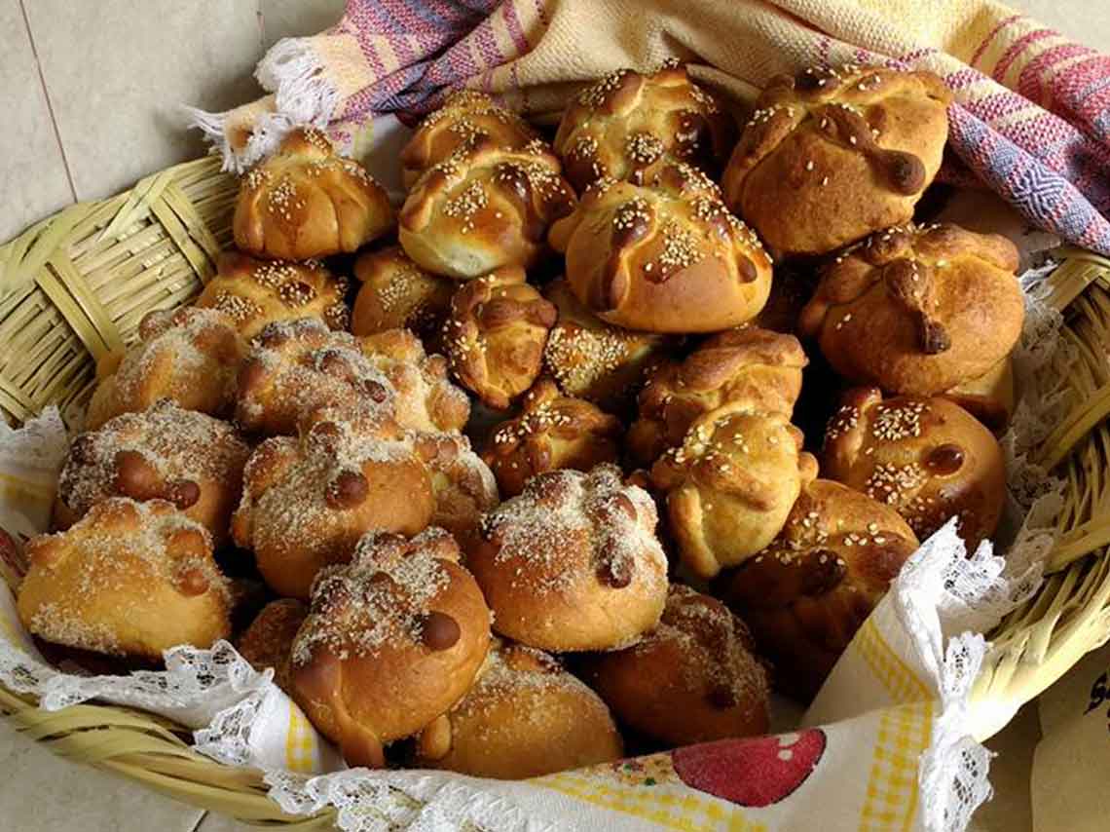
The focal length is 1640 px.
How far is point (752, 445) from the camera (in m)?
0.723
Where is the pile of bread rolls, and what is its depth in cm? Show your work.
Pixel: (586, 444)
Edge pixels: (18, 592), (1014, 282)
Size in the image = √((1014 − 18)² + (592 − 282)²) = 1043 px
Real size ≈ 48.0 cm
Distance from the camera = focal length × real size / size in the image = 1640 × 48.0 / 1043 = 75.5 cm
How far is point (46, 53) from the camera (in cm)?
82.2
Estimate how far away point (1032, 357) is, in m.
0.812
